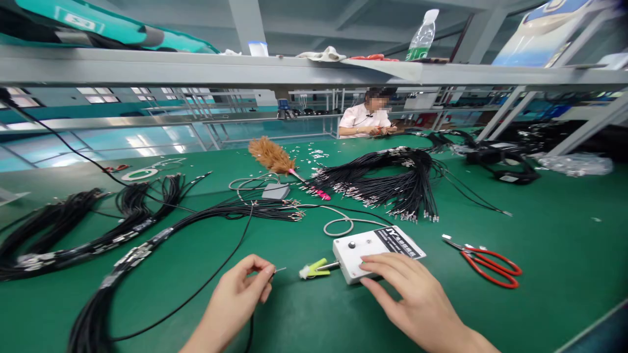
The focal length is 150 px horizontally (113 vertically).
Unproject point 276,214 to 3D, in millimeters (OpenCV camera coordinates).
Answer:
(-127, 146, 454)

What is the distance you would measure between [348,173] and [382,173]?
17.8cm

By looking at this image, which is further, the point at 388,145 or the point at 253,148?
the point at 388,145

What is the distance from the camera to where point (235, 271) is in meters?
0.221

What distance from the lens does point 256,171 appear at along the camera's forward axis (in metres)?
0.717

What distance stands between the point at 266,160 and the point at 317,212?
1.505ft

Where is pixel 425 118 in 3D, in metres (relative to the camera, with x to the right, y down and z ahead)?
(2.700, -1.976, 3.930)

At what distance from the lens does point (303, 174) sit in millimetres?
691

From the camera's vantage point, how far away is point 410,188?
1.797 feet

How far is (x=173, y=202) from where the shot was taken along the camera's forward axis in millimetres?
523

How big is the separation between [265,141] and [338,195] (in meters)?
0.621

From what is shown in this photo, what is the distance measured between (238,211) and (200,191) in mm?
244

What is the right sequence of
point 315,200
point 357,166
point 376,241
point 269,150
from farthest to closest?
point 269,150 > point 357,166 > point 315,200 > point 376,241

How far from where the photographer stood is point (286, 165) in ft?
2.236

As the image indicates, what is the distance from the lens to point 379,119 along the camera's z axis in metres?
1.331

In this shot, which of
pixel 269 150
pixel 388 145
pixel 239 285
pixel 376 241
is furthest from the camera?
pixel 388 145

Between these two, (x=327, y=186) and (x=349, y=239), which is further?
(x=327, y=186)

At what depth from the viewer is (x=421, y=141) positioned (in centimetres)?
113.6

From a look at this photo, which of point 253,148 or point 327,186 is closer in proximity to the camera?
point 327,186

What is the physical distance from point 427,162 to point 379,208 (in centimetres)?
35.3

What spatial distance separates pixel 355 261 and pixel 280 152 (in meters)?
0.647

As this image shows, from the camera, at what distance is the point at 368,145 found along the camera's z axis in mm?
1071

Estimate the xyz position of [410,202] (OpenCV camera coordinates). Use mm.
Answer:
(286, 109, 484)
